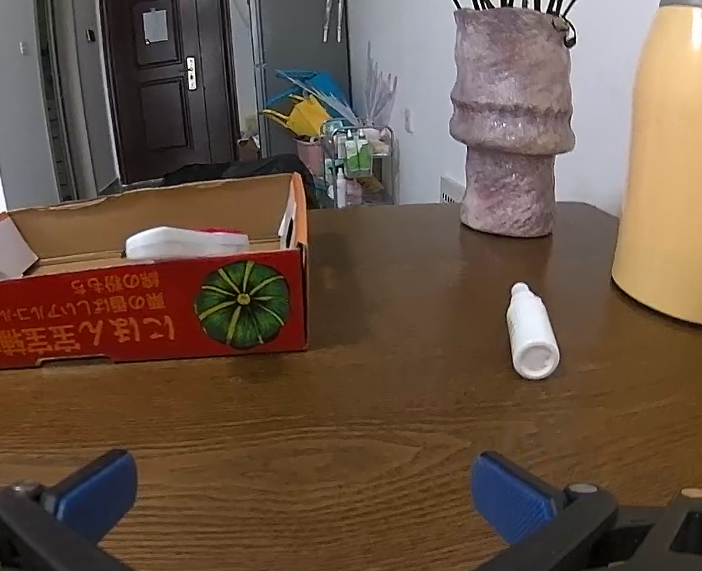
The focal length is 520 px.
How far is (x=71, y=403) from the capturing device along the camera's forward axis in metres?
0.279

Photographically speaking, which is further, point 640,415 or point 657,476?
point 640,415

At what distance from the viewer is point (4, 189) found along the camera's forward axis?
235.9cm

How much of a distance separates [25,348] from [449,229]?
436 millimetres

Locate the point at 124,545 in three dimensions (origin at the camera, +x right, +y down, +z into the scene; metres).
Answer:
(-0.096, 0.111, 0.186)

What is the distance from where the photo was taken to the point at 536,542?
6.9 centimetres

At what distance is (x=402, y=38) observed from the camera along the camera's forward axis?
71.23 inches

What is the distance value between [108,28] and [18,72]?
1772mm

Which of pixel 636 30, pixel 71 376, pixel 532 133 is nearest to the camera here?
pixel 71 376

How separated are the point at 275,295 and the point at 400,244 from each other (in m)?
0.234

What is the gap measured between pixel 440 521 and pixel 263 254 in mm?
178

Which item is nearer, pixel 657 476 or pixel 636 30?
pixel 657 476

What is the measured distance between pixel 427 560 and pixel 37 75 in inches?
144.89

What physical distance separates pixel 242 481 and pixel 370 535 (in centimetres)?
6.7

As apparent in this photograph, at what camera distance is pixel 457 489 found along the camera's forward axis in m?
0.220

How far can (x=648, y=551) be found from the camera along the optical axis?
2.42 inches

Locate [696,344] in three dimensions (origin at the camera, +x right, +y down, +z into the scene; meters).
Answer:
(0.266, 0.038, 0.330)

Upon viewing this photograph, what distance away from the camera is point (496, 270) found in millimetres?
457

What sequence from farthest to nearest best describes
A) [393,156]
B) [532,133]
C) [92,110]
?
[92,110]
[393,156]
[532,133]

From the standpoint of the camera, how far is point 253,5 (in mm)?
2669

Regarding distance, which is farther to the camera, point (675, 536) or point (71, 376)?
point (71, 376)

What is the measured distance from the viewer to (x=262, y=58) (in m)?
2.803

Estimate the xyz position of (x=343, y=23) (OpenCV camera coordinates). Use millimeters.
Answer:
(-20, -1548, 2785)
